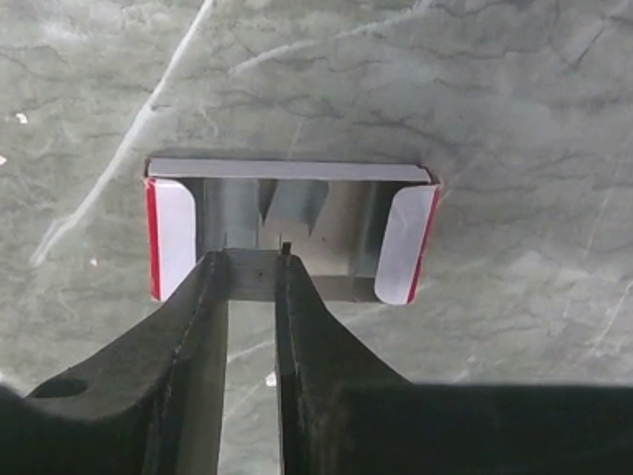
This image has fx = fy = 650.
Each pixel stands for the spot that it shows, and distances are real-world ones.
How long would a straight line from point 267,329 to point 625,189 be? Estimated: 104 mm.
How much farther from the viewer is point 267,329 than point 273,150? by 35 mm
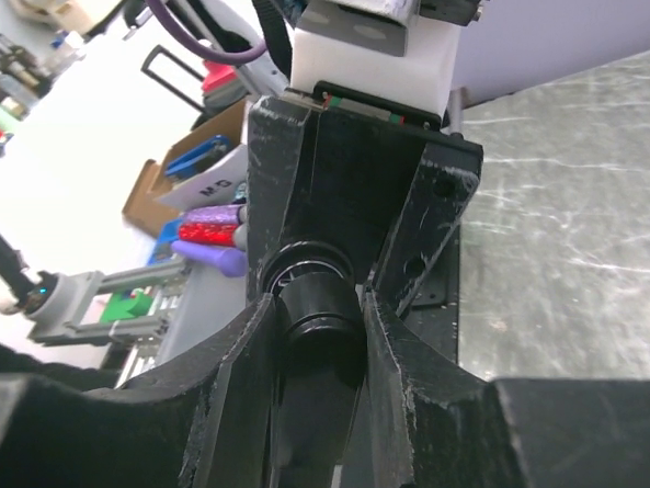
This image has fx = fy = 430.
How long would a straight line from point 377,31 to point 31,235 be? Estimated: 2320 mm.
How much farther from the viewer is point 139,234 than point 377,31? by 2315 mm
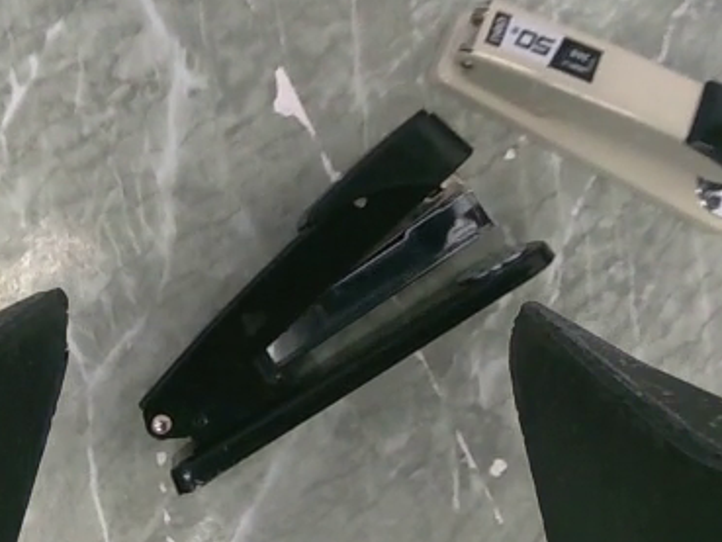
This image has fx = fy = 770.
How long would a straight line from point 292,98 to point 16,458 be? Estimated: 183 mm.
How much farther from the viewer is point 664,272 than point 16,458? by 198 mm
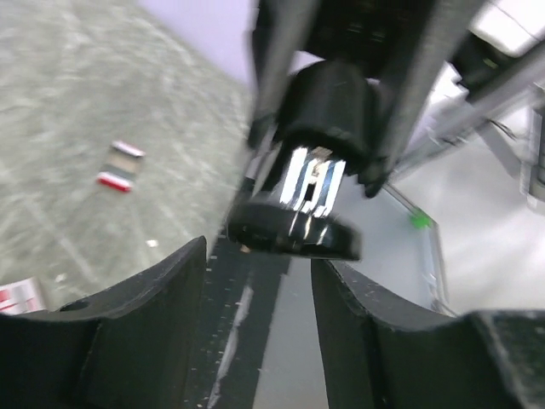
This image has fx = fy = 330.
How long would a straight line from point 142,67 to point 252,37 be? Estimated: 496 mm.
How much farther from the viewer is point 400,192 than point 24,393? by 871 mm
